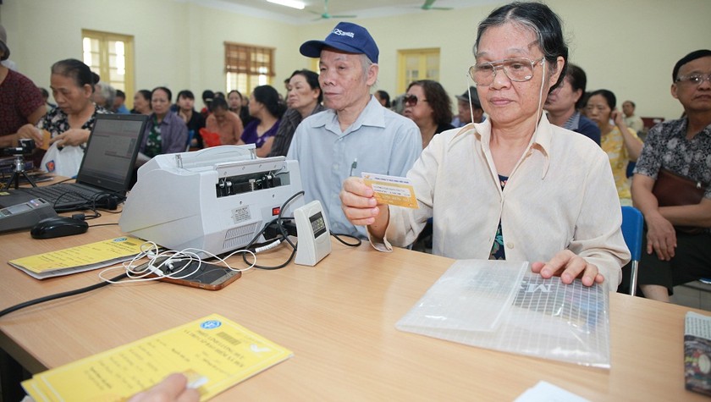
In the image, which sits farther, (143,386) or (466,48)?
(466,48)

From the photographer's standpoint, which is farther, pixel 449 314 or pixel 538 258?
pixel 538 258

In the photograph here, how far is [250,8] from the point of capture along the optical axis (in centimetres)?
1005

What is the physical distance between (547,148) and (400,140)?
0.83 m

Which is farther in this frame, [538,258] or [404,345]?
[538,258]

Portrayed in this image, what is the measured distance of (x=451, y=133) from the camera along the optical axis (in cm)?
147

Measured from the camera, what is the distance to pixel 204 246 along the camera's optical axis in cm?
111

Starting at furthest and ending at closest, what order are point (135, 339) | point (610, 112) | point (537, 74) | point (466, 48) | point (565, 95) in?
point (466, 48)
point (610, 112)
point (565, 95)
point (537, 74)
point (135, 339)

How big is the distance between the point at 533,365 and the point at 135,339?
65cm

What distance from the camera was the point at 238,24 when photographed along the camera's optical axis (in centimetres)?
1000

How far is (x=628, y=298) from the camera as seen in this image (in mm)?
951

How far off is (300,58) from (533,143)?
10.8 meters

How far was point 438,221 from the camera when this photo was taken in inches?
56.1

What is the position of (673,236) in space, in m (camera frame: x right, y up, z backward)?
(1.53, -0.17, -2.15)

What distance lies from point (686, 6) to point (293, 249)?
8.55 meters

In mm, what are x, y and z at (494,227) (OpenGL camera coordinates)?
(409, -77, -1313)

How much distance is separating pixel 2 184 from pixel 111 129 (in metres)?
0.69

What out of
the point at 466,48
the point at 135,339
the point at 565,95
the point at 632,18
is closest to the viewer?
the point at 135,339

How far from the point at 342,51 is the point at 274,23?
9669 millimetres

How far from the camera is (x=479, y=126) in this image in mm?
1385

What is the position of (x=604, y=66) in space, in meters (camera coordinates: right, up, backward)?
(4.37, 2.36, -7.84)

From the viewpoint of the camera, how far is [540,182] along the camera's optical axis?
1273mm

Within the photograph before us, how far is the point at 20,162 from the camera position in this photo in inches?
74.7
